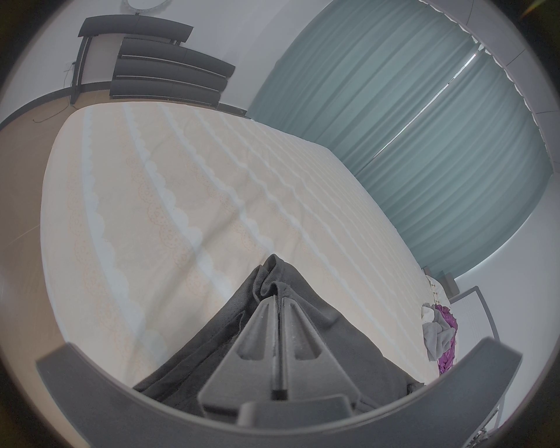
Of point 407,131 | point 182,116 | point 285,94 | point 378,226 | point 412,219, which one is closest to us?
point 182,116

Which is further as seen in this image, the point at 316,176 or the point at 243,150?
the point at 316,176

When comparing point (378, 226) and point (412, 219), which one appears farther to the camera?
point (412, 219)

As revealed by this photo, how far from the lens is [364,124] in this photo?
1178 millimetres

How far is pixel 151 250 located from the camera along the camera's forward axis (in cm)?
10.5

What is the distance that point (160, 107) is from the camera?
0.698ft

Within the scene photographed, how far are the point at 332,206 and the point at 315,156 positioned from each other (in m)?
0.38

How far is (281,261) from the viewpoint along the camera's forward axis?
0.562ft

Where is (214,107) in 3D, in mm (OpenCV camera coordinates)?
(-820, -1472, 1516)

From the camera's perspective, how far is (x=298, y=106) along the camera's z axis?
4.850 feet

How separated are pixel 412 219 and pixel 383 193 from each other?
0.39m

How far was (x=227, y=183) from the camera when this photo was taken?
21.4 centimetres

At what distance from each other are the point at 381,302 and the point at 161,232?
1.384 feet

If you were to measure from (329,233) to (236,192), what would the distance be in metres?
0.20

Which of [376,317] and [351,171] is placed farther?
[351,171]

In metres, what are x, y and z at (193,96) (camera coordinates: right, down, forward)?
(-0.947, -1.408, 1.204)

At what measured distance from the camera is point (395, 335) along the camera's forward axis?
25.8 cm

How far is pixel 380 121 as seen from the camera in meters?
1.09

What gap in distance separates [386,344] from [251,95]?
265.2 cm

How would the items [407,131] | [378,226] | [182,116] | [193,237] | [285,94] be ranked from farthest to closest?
1. [285,94]
2. [407,131]
3. [378,226]
4. [182,116]
5. [193,237]

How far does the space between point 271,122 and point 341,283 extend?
2.11m

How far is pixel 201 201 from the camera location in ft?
0.55

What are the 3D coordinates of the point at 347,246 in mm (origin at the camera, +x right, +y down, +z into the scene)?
(153, 50, 322)
